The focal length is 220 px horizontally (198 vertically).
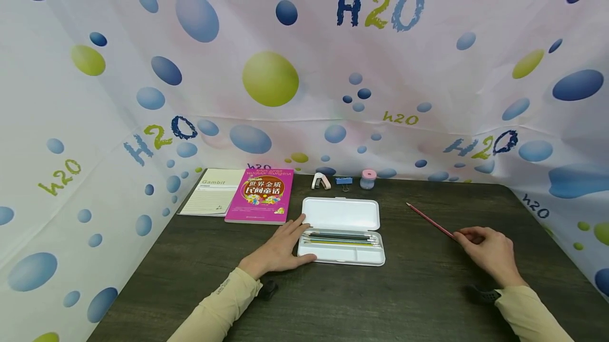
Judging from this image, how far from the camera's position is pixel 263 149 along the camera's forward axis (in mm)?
679

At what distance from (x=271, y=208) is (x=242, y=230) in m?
0.099

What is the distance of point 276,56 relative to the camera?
45.2 centimetres

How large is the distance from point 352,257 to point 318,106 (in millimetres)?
404

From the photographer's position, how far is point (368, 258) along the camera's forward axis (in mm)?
519

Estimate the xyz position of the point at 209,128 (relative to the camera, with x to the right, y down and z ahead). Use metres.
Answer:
(-0.272, -0.133, 0.632)

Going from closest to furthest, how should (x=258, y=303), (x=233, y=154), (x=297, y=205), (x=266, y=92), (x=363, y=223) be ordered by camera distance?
(x=258, y=303) < (x=266, y=92) < (x=363, y=223) < (x=297, y=205) < (x=233, y=154)

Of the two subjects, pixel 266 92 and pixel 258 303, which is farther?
pixel 266 92

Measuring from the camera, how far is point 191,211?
2.080 feet

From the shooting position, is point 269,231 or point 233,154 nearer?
point 269,231

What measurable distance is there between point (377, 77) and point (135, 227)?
68.5 cm

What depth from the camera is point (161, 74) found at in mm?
510

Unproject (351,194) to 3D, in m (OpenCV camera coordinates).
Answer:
(0.142, 0.081, 0.696)

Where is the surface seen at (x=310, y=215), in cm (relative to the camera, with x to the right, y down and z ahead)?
(1.3, 13.2, 59.4)

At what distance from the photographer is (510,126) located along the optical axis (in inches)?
21.88

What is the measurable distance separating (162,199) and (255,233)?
0.315m

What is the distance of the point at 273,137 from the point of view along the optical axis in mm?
629

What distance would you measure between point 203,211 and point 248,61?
445mm

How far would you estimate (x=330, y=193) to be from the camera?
69.9 cm

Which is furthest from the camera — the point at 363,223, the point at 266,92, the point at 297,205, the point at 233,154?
the point at 233,154

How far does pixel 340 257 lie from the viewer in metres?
0.517

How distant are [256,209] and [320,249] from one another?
0.218 meters

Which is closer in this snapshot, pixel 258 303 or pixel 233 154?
pixel 258 303
